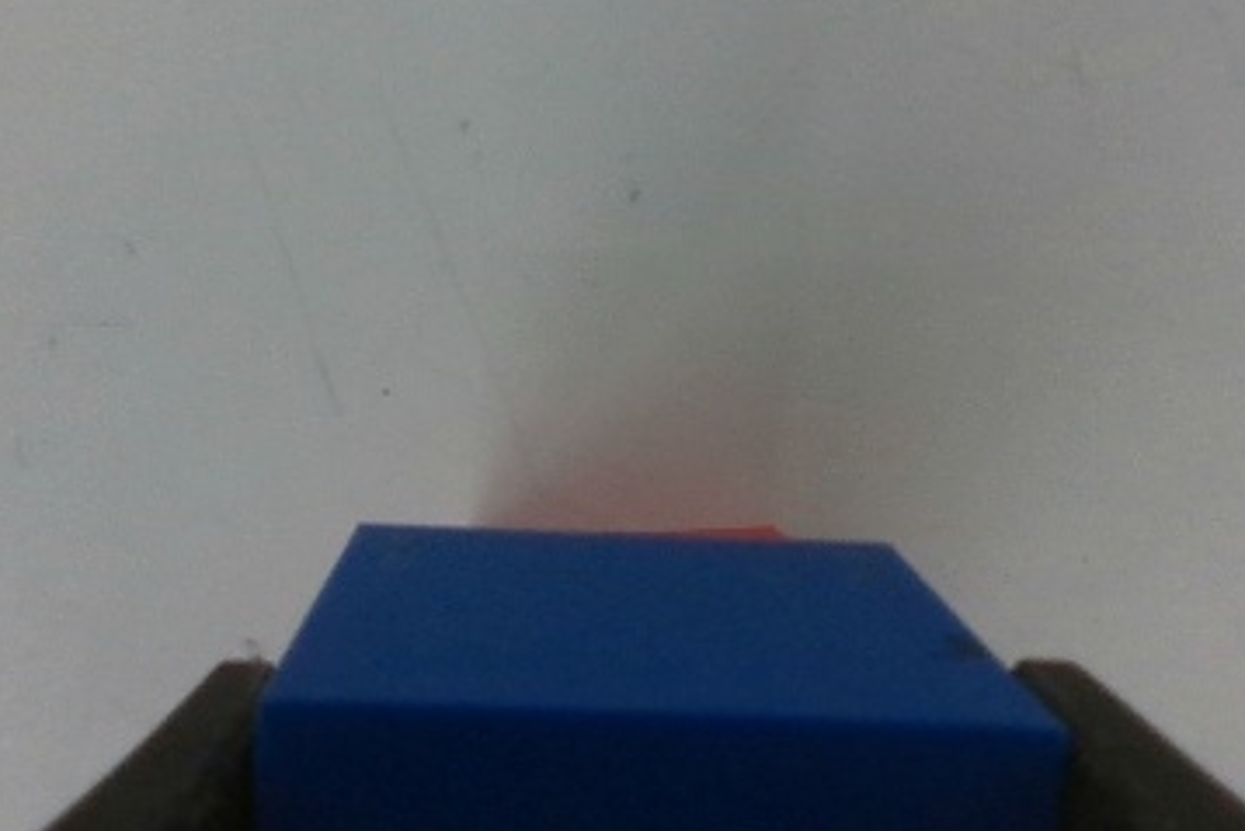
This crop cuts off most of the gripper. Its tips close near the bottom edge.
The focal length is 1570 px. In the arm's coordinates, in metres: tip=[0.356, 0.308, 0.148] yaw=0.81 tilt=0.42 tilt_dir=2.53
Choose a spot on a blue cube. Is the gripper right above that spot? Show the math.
Blue cube: pixel (645, 766)
Where the gripper would land: (631, 798)
Gap right in the image ≈ 0.001 m
Gap up in the image ≈ 0.003 m
Image right, in the arm's axes = (cos(yaw), sin(yaw)) = (cos(0.81), sin(0.81)) = (0.689, 0.724)
Image up, in the arm's axes = (-sin(yaw), cos(yaw)) = (-0.724, 0.689)
Move = gap right × image right + gap up × image up = 0.001 × (0.689, 0.724) + 0.003 × (-0.724, 0.689) = (-0.001, 0.003) m
New position = tip + move = (0.356, 0.308) + (-0.001, 0.003) = (0.355, 0.311) m
Length of the move = √((-0.001)² + 0.003²) = 0.003 m
Lined up (within 0.02 m)? 0.003 < 0.02, so yes
